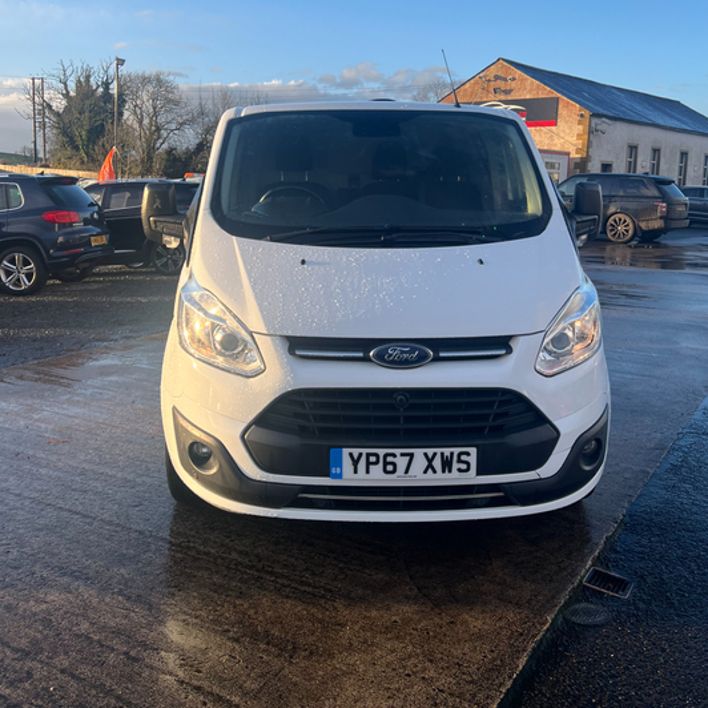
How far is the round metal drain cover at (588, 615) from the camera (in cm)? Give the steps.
Opposite edges: (566, 611), (610, 618)
True span: about 16.1 cm
Span in pixels = sqrt((610 - 566)^2 + (618 - 611)^2) = 45 px
Focal length: about 800 px
Depth = focal length * true span / span in pixels = 800 * 16.1 / 45 = 286.2 cm
